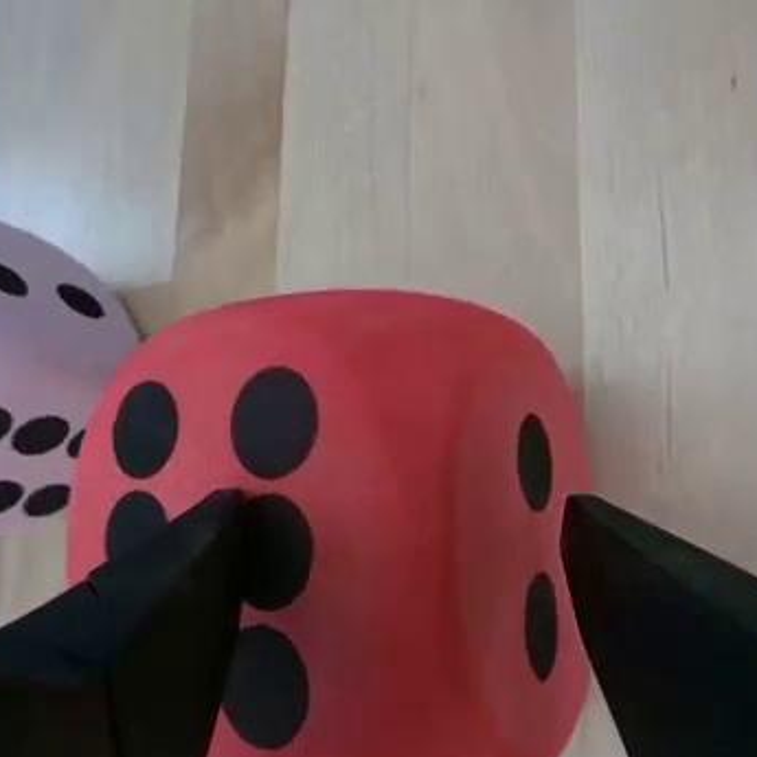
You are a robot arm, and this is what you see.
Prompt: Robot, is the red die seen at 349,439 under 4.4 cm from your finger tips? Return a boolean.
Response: true

